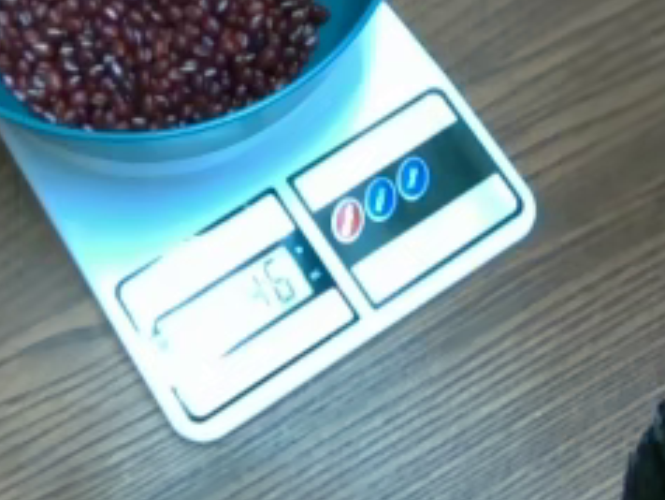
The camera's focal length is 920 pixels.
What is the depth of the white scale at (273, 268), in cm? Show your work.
True size ≈ 15.2 cm
Opposite edges: (93, 289), (450, 82)
Apparent size = √((450 − 93)² + (289 − 82)²) = 413 px
Distance from the camera = focal length × true size / apparent size = 920 × 15.2 / 413 = 33.9 cm
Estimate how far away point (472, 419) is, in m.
0.316
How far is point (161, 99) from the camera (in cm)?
30.7
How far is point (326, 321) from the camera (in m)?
0.317
